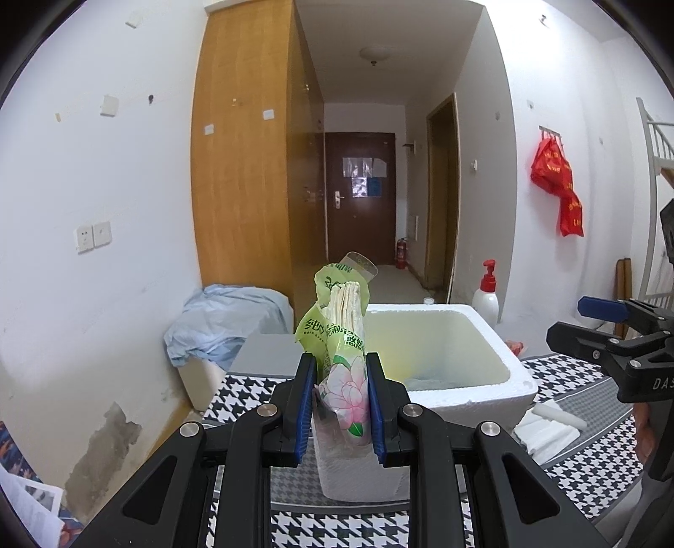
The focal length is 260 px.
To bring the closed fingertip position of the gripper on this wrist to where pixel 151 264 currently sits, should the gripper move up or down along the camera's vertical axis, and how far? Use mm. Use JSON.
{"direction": "up", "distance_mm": 167}

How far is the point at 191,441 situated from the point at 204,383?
124.8cm

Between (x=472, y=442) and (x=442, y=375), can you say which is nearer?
(x=472, y=442)

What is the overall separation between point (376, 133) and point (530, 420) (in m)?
3.95

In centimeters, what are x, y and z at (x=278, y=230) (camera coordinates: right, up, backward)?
(-32.7, 33.4, -134.2)

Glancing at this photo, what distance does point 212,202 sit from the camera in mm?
1283

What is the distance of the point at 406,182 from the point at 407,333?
3767 millimetres

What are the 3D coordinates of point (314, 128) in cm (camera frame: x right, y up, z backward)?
(-25.3, 171.5, -231.6)

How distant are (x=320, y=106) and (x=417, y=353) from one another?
3434 millimetres

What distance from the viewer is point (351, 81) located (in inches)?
93.81

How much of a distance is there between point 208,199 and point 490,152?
5.847 ft

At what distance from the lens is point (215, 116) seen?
3.589ft

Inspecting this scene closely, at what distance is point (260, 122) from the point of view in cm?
112.6

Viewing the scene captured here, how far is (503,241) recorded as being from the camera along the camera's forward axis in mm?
1327

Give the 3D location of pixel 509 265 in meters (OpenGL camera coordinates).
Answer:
(0.997, 0.159, -1.277)

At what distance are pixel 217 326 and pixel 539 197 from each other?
6.132 feet

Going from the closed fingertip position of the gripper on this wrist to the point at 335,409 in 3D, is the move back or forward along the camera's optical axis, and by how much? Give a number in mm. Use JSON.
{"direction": "back", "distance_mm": 46}

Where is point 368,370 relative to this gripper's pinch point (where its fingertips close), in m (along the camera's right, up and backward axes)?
(0.012, 0.003, 0.029)

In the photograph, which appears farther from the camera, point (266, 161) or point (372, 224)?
point (372, 224)

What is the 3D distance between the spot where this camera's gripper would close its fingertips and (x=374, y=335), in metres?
0.18

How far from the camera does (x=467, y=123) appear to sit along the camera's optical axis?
1.51 meters

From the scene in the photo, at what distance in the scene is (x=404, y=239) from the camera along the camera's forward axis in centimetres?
378.6

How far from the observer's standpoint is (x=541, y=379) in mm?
356

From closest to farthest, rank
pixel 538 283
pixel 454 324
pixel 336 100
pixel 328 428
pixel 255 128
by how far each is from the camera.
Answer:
pixel 328 428 < pixel 454 324 < pixel 255 128 < pixel 538 283 < pixel 336 100

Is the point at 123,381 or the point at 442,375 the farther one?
the point at 123,381

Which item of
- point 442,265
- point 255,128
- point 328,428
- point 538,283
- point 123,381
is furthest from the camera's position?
point 442,265

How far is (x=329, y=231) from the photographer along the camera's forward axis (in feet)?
12.56
